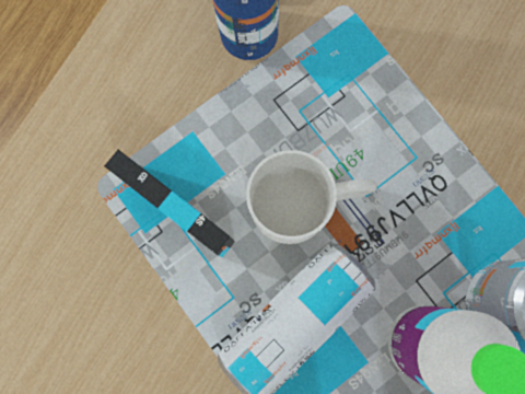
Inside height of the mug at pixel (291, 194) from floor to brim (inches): 2.1 in
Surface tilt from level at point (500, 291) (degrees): 90°
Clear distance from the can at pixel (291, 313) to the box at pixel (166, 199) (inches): 2.2 in
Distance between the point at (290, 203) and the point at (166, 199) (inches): 4.4 in
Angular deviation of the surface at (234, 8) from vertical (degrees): 0°
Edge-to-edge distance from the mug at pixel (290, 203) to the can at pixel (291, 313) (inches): 0.5 in
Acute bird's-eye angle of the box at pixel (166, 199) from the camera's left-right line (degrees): 38°
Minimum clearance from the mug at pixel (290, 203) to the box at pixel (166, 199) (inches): 0.9 in
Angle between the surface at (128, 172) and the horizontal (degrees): 0°
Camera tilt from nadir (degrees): 9°
